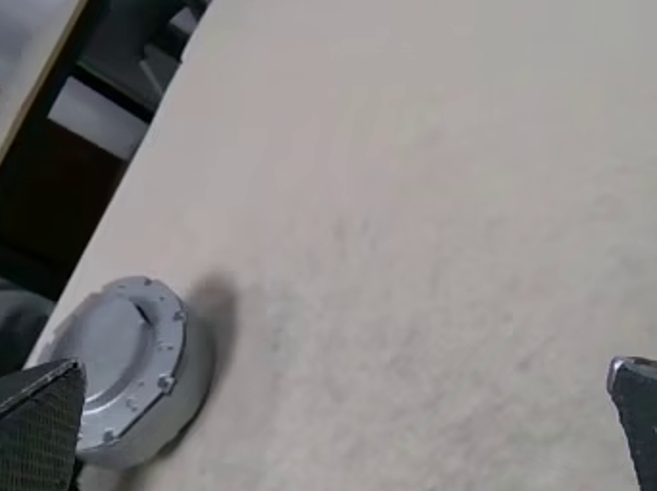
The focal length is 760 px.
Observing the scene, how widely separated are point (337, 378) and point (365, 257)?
47 millimetres

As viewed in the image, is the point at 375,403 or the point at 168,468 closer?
the point at 375,403

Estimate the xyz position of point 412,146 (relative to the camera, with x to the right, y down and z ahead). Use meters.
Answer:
(0.031, -0.037, 0.295)

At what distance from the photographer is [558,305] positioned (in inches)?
7.97

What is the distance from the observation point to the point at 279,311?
1.023 feet

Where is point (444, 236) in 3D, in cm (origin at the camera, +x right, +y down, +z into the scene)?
(3.7, -0.2, 25.2)

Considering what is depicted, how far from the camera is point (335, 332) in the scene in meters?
0.275

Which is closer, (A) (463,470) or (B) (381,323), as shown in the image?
(A) (463,470)

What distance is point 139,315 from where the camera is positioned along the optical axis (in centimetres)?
33.7

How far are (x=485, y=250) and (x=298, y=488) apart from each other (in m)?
0.099

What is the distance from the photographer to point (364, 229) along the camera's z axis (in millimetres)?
292

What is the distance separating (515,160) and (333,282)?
8.4cm

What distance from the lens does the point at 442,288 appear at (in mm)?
241

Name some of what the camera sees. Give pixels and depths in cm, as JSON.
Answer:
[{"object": "lid", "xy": [123, 369], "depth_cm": 31.9}]

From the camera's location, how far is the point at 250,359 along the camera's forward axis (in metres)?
0.311

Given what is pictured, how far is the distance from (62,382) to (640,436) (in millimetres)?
72

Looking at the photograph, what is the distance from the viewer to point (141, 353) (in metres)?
0.325

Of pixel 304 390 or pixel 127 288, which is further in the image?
pixel 127 288
